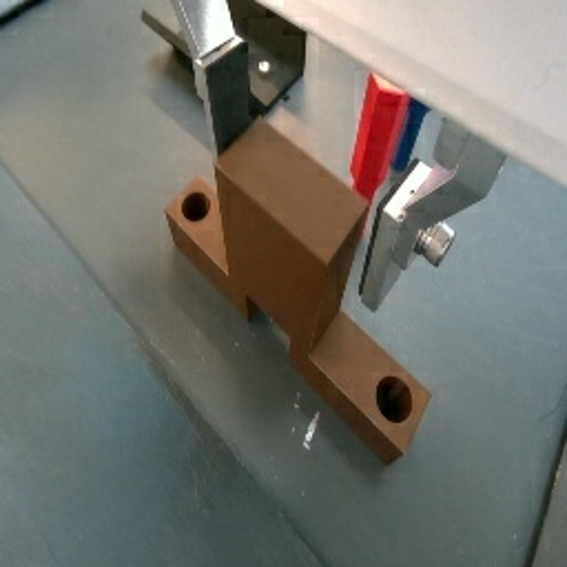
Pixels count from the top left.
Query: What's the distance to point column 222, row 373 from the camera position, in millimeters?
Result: 217 millimeters
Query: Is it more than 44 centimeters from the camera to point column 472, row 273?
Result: No
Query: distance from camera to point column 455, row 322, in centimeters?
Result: 23.2 centimeters
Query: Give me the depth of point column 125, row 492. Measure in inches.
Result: 5.8 inches
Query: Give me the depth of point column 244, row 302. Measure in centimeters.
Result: 21.3 centimeters
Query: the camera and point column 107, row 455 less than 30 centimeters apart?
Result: Yes
